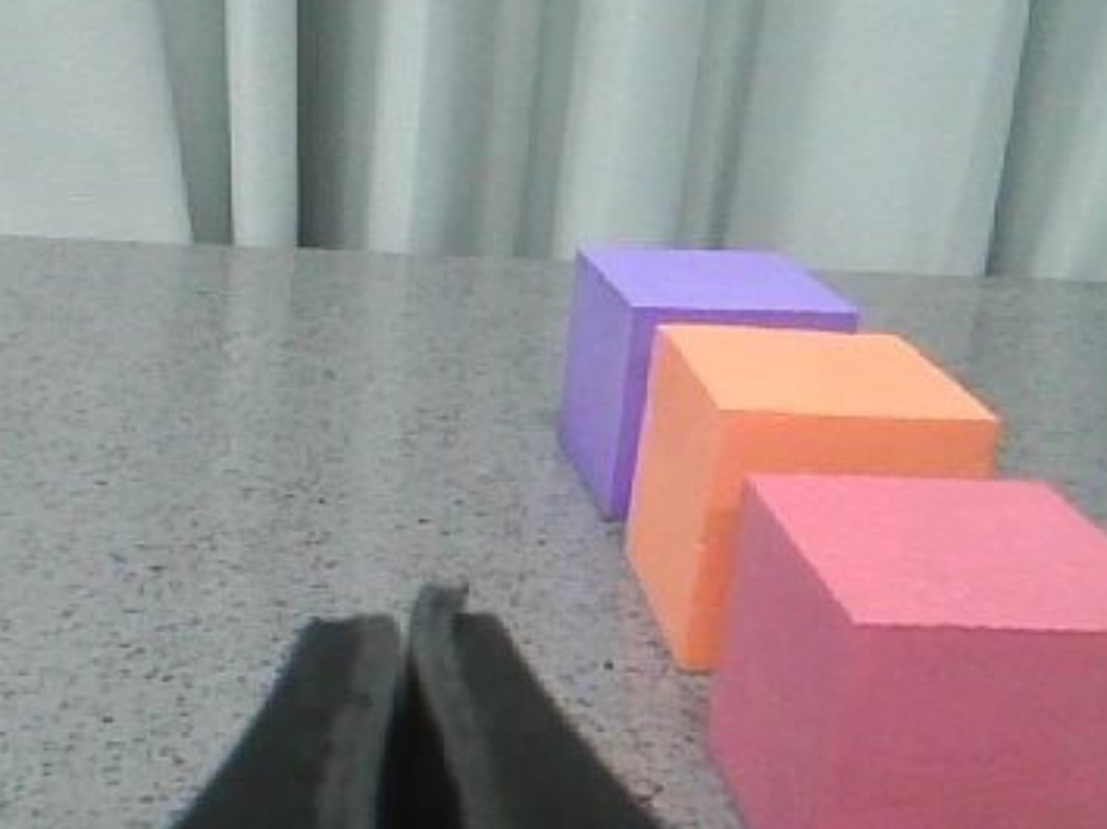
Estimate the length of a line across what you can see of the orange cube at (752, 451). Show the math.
Physical span: about 8.1 cm
Opposite edges: (626, 540), (906, 345)
Apparent span = sqrt((906 - 626)^2 + (540 - 345)^2) = 341 px
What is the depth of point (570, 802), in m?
0.09
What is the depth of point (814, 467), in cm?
31.7
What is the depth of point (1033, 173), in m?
0.70
